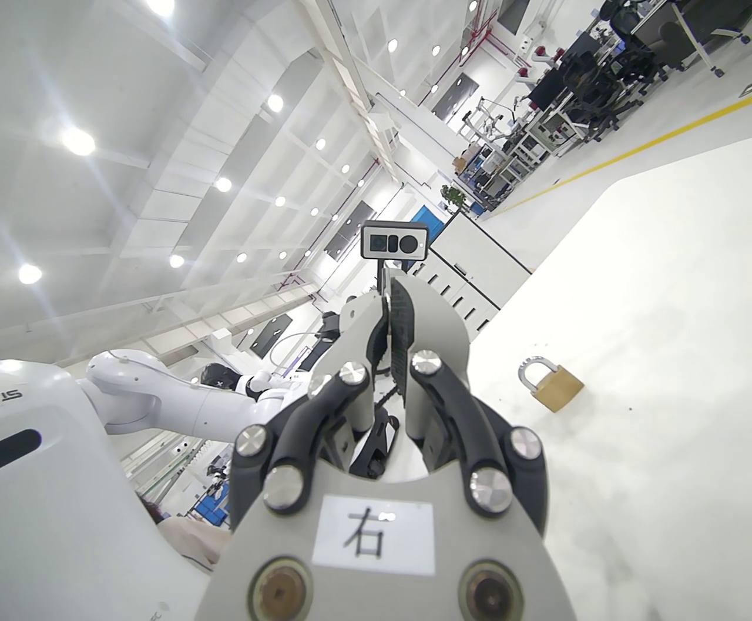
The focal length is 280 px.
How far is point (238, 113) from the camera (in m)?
3.615
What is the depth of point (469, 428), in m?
0.076
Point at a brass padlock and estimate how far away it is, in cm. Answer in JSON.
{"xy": [557, 389], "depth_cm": 28.9}
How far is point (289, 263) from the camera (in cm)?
706.5
